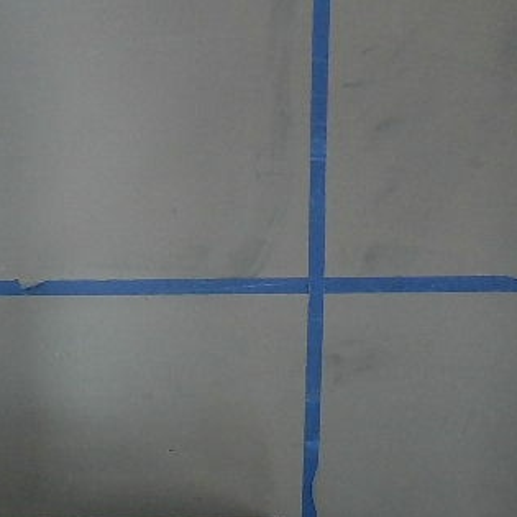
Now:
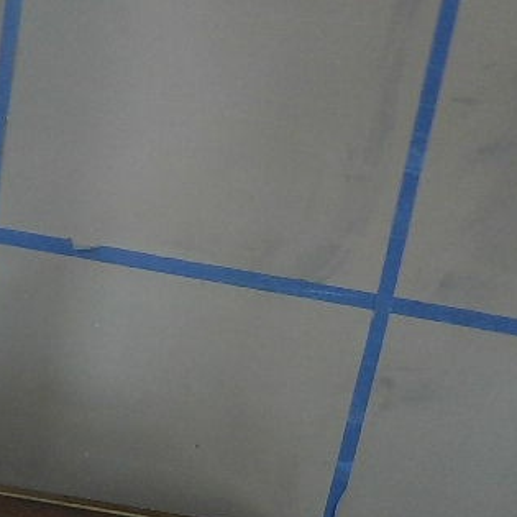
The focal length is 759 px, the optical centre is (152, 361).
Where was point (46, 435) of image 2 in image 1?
[30, 466]
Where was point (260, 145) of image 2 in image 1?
[172, 162]
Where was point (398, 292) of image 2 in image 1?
[327, 273]
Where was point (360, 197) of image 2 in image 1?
[274, 192]
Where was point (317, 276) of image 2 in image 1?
[249, 272]
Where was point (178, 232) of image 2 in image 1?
[113, 255]
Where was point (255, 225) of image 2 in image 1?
[182, 236]
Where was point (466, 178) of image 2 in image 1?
[369, 155]
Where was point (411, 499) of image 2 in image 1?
[381, 465]
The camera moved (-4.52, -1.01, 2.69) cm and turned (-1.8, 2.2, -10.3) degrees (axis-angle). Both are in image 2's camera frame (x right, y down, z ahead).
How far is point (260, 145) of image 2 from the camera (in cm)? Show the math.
Match in image 1: (172, 162)
Lens distortion: small
With the camera's turn undone = (172, 162) rotated by (1.8, -2.2, 10.3) degrees = (181, 141)
Parallax in x = 181 - 260 = -79 px
Pixels from centre = 181 - 152 = 29 px
Depth = (focal length * move right - pixels from centre * move ahead) / parallax = (759 * (-4.52) - 29 * 2.69) / (-79) = (-3430.68 - 78.01) / (-79) = -3508.69 / (-79) = 44.4 cm
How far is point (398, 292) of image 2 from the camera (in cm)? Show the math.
Match in image 1: (327, 273)
Lens distortion: small
With the camera's turn undone = (327, 273) rotated by (1.8, -2.2, 10.3) degrees = (312, 280)
Parallax in x = 312 - 398 = -86 px
Pixels from centre = 312 - 152 = 160 px
Depth = (focal length * move right - pixels from centre * move ahead) / parallax = (759 * (-4.52) - 160 * 2.69) / (-86) = (-3430.68 - 430.4) / (-86) = -3861.08 / (-86) = 44.9 cm
